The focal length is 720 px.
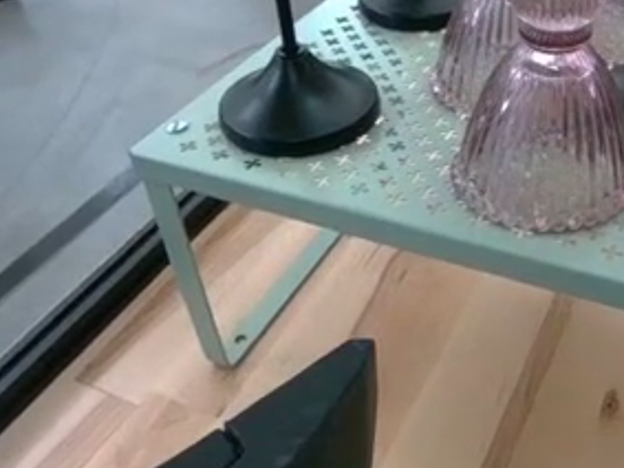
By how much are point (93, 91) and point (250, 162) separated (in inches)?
91.87

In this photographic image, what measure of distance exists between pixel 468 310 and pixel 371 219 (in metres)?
0.159

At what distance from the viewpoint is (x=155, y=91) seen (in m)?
2.438

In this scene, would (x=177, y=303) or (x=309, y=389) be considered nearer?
(x=309, y=389)

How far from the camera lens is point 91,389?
15.82 inches

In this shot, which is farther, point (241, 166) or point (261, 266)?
point (261, 266)

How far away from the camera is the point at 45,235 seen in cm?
193.7

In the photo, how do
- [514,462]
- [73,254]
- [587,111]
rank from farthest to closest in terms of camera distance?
[73,254], [514,462], [587,111]

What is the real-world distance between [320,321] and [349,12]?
0.560 feet

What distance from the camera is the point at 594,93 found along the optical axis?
0.728 ft

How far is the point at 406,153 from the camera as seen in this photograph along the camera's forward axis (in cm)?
28.6

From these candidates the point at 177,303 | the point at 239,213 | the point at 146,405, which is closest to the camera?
the point at 146,405

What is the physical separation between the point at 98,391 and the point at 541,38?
0.296 metres

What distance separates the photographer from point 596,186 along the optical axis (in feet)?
0.752

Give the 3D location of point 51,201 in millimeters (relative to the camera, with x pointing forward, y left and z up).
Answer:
(2045, 671, 83)

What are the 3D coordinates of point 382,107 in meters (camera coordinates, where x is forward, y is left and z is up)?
(0.315, -0.032, 0.056)

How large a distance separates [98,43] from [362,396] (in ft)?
9.406

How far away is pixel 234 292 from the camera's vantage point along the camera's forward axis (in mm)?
435

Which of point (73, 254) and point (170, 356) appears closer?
point (170, 356)

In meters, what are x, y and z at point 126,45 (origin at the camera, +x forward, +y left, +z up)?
(2.723, 0.642, 0.672)

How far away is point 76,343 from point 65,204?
5.544ft

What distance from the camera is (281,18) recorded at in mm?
289

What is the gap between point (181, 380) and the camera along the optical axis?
39.6cm
